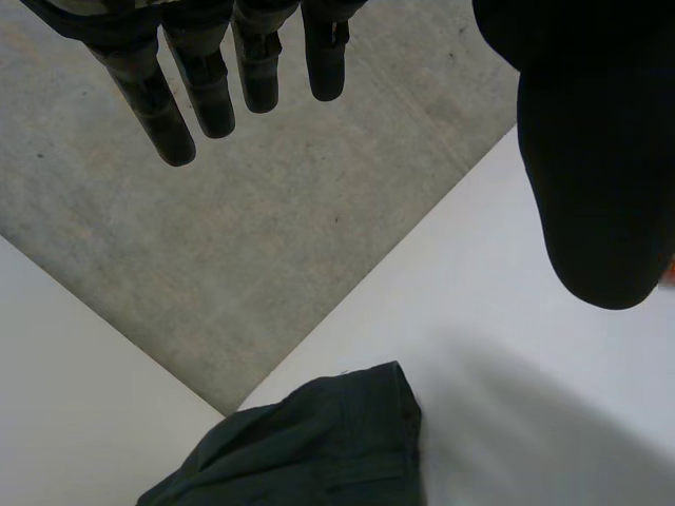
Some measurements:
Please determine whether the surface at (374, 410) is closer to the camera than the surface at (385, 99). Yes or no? yes
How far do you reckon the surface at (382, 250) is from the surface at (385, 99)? Roughly 0.236 metres in a straight line.
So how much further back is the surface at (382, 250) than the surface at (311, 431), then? Just about 0.411 metres.
